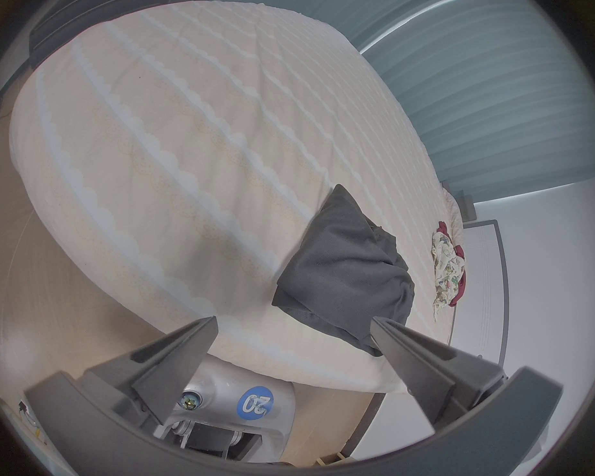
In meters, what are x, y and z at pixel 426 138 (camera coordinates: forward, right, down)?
(1.114, 1.136, -0.876)

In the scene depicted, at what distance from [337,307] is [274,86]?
336 mm

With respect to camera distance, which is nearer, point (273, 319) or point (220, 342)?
point (220, 342)

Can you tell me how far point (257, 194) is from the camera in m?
0.172

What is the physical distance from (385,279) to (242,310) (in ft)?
0.743

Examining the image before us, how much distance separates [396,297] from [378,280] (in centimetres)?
8.3

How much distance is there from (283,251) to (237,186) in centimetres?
8.3

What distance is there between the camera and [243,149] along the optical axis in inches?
6.64

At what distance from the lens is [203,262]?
0.432 ft

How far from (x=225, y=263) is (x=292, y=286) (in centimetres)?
6.7

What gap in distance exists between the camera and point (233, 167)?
15.9cm

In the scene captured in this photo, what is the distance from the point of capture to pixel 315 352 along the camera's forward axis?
7.39 inches

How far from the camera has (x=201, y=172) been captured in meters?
0.139

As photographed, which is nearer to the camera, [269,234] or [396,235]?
[269,234]

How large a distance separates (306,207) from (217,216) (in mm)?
107

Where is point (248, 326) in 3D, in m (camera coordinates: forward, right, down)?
(0.147, -0.047, 0.086)

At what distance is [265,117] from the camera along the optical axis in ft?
0.628

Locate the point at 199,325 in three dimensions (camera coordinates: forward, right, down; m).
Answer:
(0.073, -0.051, 0.046)

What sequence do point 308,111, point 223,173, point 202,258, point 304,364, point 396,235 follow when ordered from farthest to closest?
point 396,235
point 308,111
point 304,364
point 223,173
point 202,258

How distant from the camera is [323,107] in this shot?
0.275 meters

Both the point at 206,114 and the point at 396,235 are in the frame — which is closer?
the point at 206,114

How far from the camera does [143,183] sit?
107mm

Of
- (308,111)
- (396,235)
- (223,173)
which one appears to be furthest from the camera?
(396,235)
